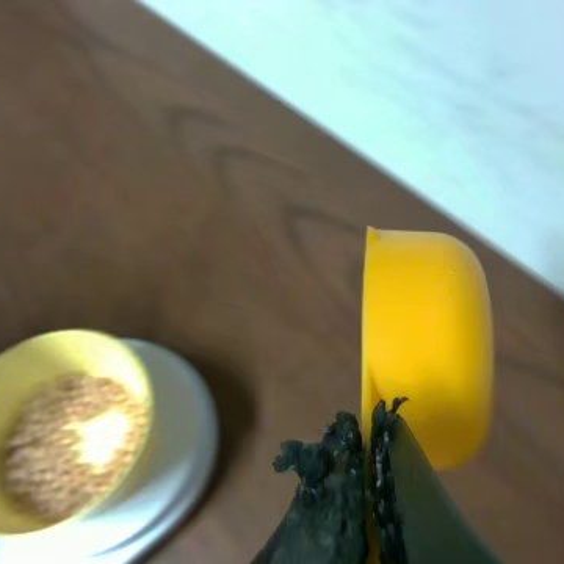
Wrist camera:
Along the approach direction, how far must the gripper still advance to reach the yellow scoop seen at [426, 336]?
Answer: 27 millimeters
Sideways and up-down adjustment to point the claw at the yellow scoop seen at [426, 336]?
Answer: 17 millimeters to the right; 12 millimeters up
